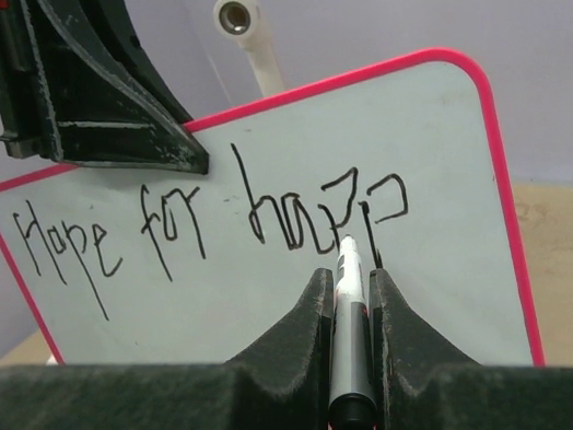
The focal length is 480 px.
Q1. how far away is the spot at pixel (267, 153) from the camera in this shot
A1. 258 mm.

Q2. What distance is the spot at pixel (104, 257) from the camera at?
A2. 336 mm.

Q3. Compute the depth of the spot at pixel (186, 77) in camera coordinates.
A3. 909 mm.

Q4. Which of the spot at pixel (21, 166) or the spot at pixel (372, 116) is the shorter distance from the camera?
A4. The spot at pixel (372, 116).

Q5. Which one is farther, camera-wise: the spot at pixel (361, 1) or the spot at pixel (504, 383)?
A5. The spot at pixel (361, 1).

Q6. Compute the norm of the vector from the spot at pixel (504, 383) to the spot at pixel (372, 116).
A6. 203 mm.

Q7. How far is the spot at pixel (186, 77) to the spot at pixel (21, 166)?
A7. 316 mm.

